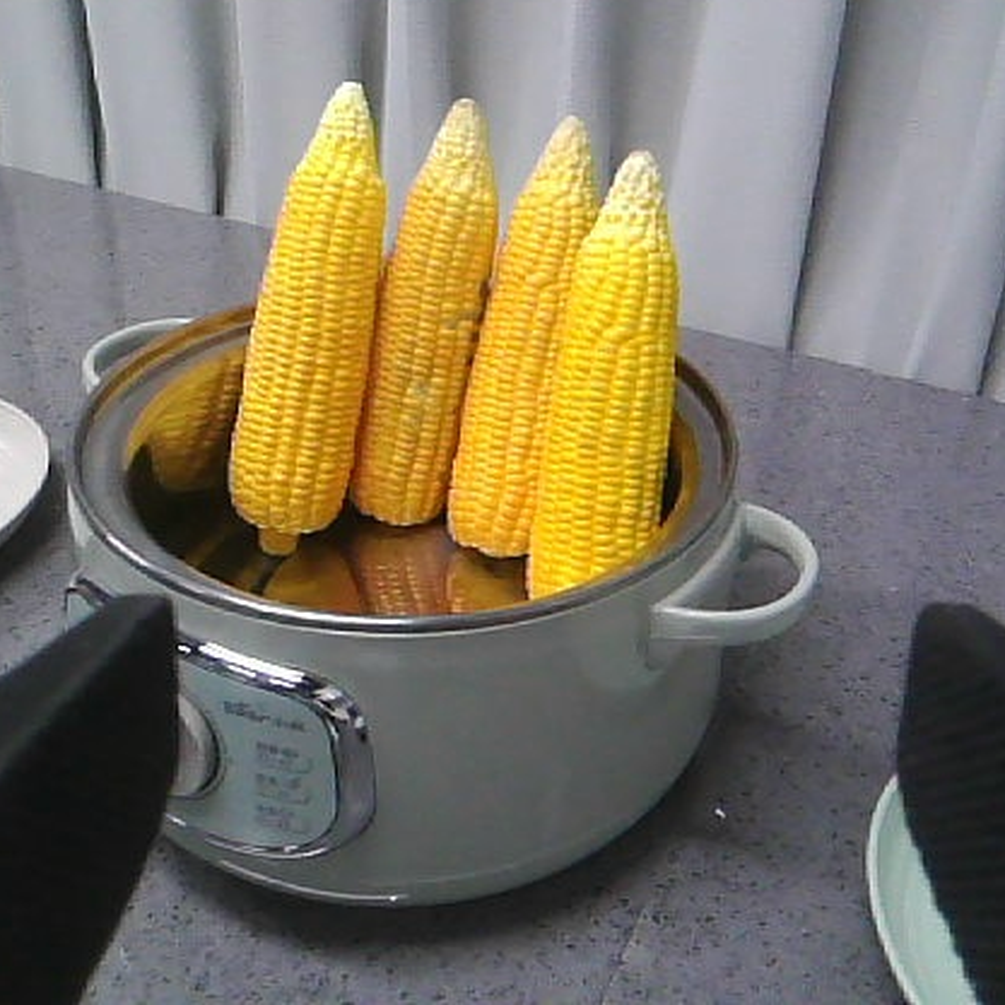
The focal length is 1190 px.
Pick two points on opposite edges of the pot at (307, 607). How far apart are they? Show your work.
True size ~ 21.6 cm
Opposite edges: (75, 579), (719, 657)
Size in pixels = sqrt((719 - 75)**2 + (657 - 579)**2) = 649 px
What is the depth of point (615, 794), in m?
0.40
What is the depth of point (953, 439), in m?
0.71
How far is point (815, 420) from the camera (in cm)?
72.5
